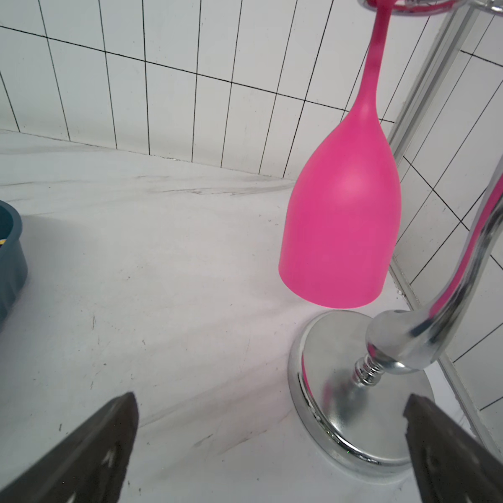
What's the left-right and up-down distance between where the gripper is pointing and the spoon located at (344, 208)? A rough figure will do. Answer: Right: 4 centimetres, up: 3 centimetres.
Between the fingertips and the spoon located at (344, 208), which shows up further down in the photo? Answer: The fingertips.
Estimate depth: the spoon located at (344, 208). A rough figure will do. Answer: Approximately 17 centimetres.
